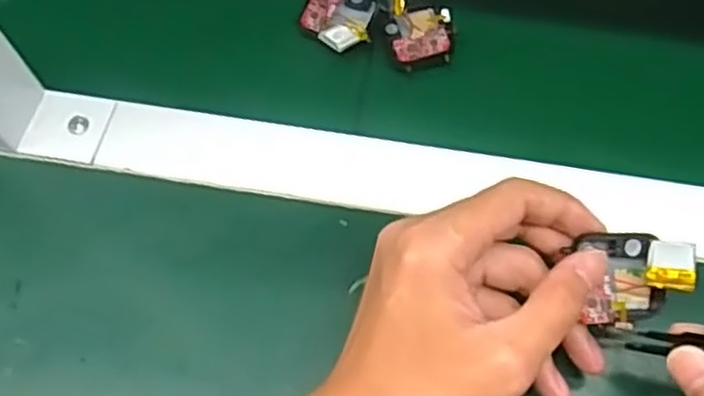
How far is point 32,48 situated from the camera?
1.603 ft

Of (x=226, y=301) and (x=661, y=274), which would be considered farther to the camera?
(x=226, y=301)

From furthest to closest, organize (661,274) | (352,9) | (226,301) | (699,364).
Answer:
(352,9), (226,301), (661,274), (699,364)

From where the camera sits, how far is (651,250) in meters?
0.311

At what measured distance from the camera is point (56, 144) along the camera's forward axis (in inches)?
15.72

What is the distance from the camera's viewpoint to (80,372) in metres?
0.358

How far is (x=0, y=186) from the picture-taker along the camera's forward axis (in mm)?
392

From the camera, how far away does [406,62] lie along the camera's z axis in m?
0.407

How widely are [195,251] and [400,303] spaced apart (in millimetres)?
134

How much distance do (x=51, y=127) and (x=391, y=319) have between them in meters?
0.225

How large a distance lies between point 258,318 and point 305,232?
47 mm

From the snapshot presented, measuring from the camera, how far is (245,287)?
14.44 inches

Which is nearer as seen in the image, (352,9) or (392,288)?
(392,288)

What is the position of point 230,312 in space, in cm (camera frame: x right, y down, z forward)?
(-5.6, 5.4, 36.4)

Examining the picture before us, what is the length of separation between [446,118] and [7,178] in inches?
9.28

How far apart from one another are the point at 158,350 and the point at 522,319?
0.568 feet

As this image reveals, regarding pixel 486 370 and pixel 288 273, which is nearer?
pixel 486 370

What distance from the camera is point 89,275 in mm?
376

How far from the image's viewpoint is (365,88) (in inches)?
16.57

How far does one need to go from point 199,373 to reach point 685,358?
0.211 metres

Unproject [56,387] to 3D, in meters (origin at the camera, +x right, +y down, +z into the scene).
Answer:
(-0.132, 0.085, 0.356)

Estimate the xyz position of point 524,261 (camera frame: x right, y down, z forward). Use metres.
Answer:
(0.076, 0.027, 0.322)

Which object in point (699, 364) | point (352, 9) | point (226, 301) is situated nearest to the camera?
point (699, 364)
